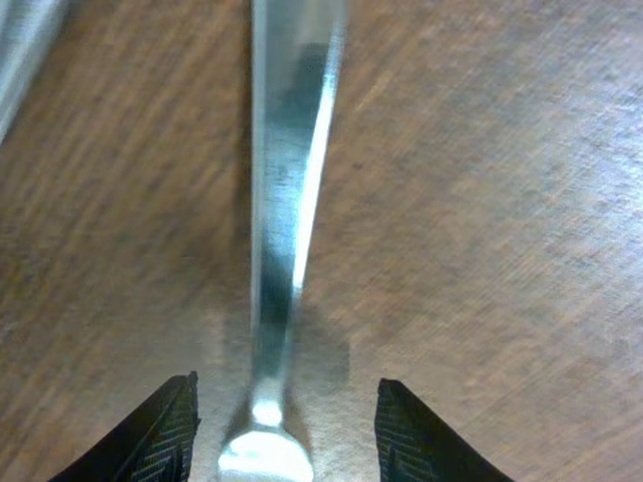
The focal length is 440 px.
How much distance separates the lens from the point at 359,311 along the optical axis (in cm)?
10.2

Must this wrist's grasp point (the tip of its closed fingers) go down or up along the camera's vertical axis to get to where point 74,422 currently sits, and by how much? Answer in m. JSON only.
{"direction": "down", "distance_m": 0.018}

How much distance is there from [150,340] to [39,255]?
0.03m

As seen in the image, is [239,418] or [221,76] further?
[239,418]

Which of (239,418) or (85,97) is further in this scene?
(239,418)

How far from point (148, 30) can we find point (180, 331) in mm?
68

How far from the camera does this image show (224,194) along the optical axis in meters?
0.09

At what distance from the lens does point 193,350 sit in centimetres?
10.8

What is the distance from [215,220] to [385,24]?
5.2cm

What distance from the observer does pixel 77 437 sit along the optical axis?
0.395 ft

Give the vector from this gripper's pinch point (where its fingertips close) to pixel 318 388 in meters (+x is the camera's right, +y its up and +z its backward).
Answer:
(0.008, -0.003, -0.016)

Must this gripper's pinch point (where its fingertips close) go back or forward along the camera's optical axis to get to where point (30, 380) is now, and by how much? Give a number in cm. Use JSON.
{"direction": "forward", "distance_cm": 1.9}

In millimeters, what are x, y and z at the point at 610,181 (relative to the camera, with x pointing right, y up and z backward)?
(56, 12, -90)

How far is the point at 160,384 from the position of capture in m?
0.11

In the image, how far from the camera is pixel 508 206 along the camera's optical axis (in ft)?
0.30

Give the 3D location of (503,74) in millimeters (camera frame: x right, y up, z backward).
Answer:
(33, 31, -83)

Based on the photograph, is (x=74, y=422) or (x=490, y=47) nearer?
(x=490, y=47)

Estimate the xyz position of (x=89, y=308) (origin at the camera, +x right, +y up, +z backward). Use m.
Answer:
(-0.059, -0.017, -0.104)

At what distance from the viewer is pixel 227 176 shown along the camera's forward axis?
0.09 m

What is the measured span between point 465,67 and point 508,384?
0.07 m

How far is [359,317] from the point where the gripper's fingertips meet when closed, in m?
0.03

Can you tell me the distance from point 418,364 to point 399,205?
0.133ft

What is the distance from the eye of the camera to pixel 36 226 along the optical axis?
0.318 ft

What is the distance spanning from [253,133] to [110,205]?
0.04 metres

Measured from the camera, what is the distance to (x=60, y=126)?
0.09m
